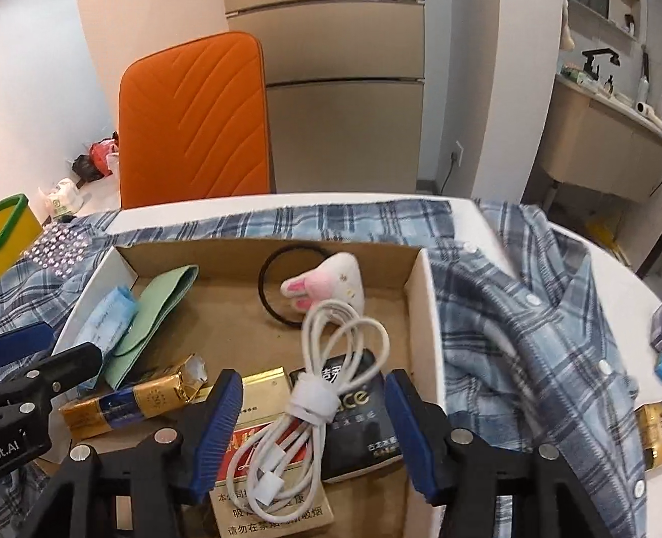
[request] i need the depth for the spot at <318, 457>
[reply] Around 4.7in
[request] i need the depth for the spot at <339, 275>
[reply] Around 7.3in
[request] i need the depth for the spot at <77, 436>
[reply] Around 4.2in
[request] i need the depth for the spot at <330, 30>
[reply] Around 24.8in
